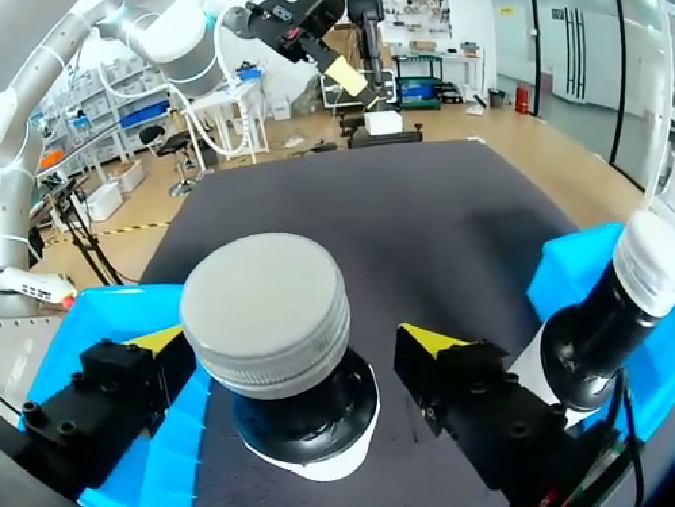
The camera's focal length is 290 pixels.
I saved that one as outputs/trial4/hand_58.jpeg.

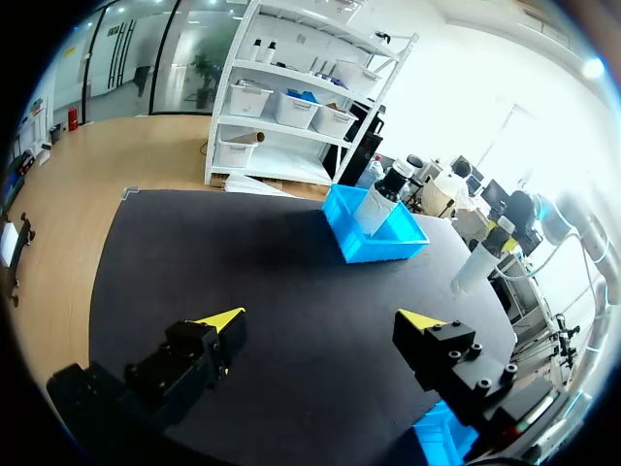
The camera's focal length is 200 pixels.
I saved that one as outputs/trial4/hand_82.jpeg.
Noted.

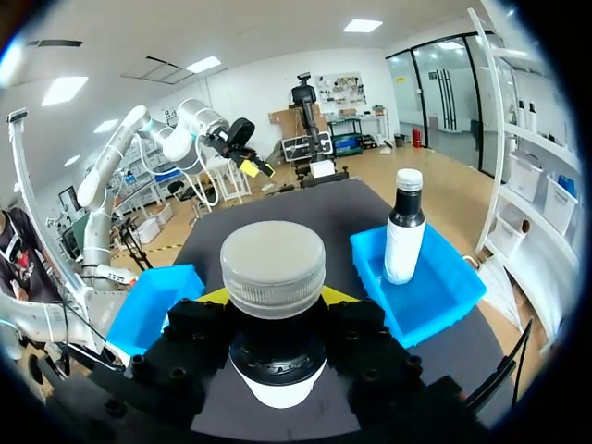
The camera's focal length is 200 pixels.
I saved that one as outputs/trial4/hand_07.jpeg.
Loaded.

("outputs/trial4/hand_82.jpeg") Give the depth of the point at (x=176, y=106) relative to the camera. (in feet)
6.4 feet

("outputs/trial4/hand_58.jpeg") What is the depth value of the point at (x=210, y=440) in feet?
0.6 feet

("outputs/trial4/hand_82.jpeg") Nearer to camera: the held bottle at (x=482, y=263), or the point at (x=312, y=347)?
The point at (x=312, y=347)

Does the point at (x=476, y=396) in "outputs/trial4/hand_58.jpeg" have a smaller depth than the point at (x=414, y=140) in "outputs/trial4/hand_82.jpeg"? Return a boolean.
True

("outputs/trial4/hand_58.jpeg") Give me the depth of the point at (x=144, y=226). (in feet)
6.0 feet

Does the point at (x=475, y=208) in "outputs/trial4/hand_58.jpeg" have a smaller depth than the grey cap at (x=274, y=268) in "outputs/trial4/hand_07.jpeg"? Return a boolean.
False

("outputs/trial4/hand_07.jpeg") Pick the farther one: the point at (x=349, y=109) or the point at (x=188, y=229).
The point at (x=349, y=109)

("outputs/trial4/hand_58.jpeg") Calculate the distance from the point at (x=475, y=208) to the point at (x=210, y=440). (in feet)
1.5 feet

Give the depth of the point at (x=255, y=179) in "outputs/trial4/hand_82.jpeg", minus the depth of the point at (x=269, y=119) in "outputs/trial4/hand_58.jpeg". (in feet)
-6.6 feet

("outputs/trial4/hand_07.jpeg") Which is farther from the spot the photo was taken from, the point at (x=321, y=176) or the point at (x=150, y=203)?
The point at (x=150, y=203)

